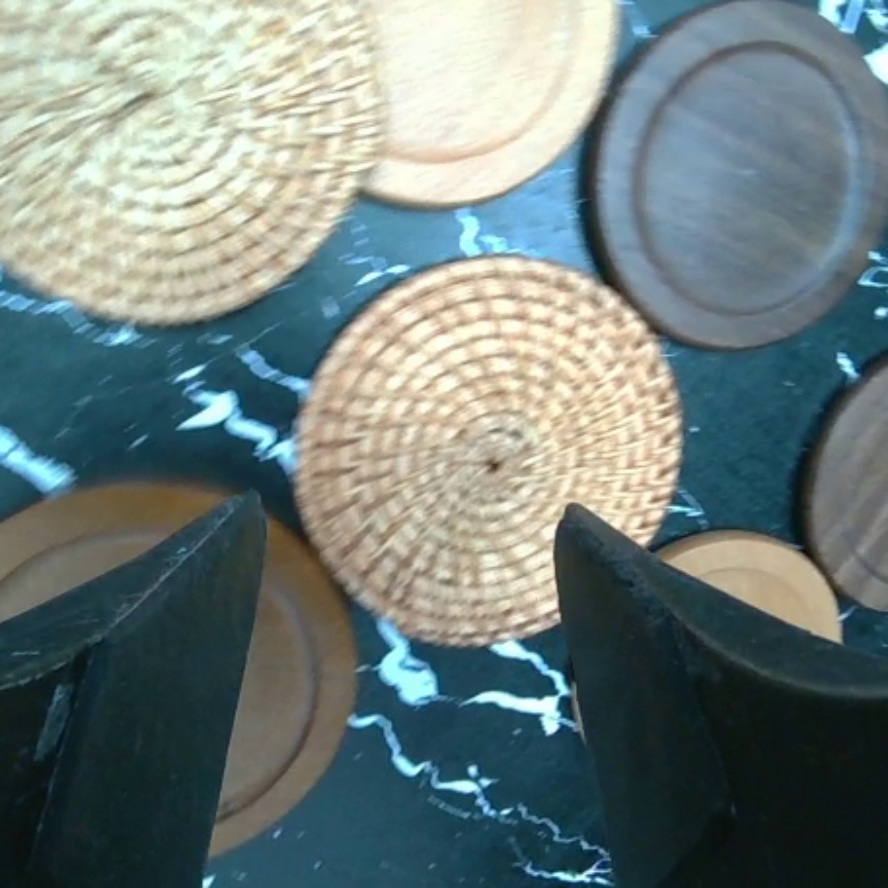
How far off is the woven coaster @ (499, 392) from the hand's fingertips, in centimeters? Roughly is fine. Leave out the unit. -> 6
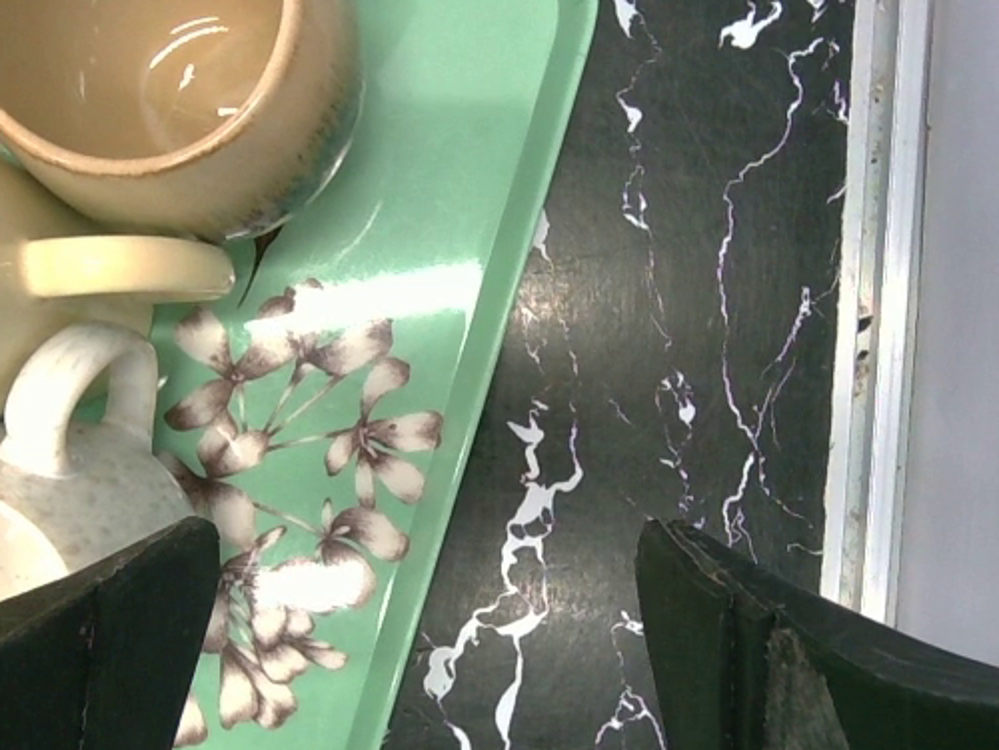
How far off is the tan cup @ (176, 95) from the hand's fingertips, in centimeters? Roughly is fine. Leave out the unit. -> 19
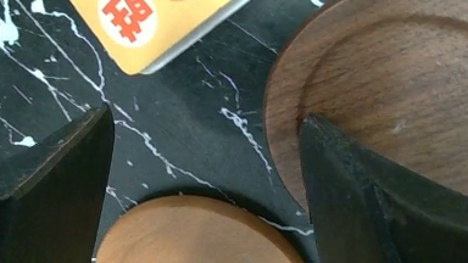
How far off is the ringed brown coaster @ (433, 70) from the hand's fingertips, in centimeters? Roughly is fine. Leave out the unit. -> 7
